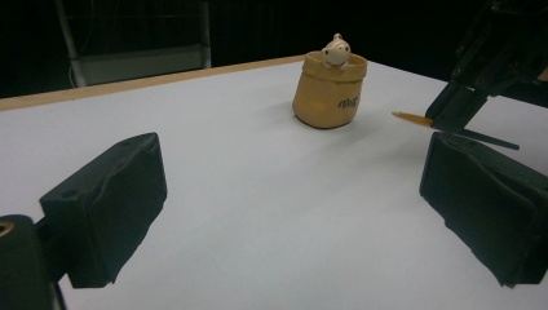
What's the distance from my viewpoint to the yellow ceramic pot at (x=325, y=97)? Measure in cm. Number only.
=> 32.6
